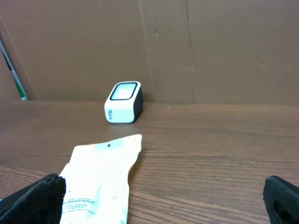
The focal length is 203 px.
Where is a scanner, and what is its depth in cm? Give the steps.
Pixel: (123, 102)
Opposite edges: (105, 102), (142, 102)
Size in pixels = 142 - 105 = 37 px
Real size ≈ 11.0 cm
Distance from the camera = focal length × real size / size in pixels = 203 × 11.0 / 37 = 60.4 cm
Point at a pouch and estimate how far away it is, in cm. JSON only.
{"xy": [98, 180], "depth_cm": 33.9}
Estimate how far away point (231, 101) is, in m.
0.613
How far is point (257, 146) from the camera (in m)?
0.411
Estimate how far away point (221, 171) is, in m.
0.359
